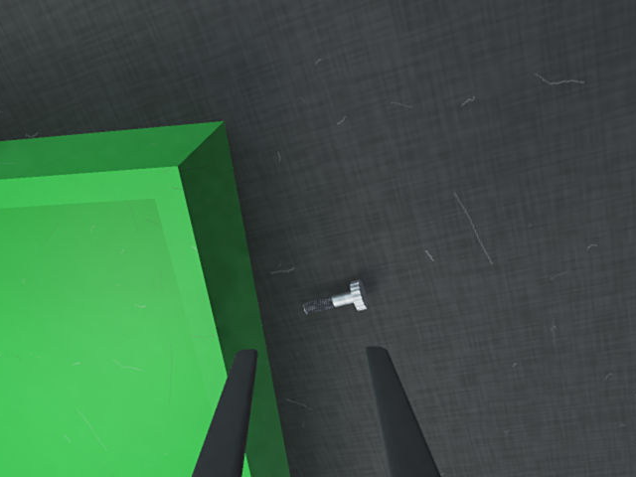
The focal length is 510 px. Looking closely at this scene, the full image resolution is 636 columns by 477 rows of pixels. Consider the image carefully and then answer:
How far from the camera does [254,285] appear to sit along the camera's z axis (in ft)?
0.57

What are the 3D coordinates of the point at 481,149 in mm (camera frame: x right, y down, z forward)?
(46, -25, 145)

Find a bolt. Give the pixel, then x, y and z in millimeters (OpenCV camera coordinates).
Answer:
(340, 299), at (7, 20, 165)

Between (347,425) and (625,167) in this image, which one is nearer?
(625,167)

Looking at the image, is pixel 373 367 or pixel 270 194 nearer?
pixel 373 367

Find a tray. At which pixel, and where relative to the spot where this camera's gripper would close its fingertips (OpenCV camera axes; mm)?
[64, 307], offset (-91, -5, 46)

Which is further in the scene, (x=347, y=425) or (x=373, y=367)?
(x=347, y=425)

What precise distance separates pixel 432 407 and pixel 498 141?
0.10 meters

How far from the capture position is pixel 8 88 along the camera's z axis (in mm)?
150

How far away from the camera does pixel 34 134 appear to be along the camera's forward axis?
156 millimetres

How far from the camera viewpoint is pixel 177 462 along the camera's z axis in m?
0.22

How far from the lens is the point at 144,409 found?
203 mm

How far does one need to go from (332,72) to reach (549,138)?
0.203ft

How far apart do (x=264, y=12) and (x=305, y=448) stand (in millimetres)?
163

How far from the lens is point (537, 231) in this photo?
154mm

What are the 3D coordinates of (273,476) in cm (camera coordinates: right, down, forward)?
(-1.6, 8.8, 18.8)

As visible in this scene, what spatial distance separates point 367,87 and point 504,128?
39 mm

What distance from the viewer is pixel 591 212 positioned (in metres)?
0.15

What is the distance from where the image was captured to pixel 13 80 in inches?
5.87
